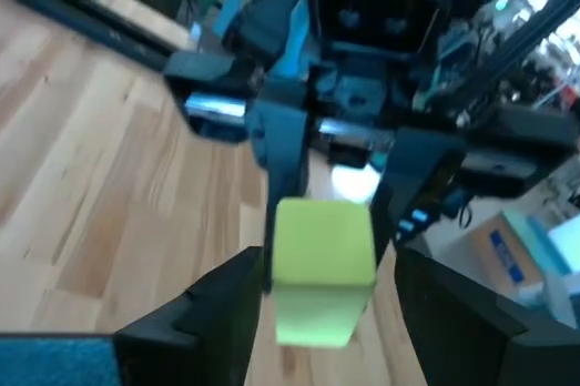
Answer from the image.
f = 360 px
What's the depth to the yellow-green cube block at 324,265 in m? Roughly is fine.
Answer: 0.11m.
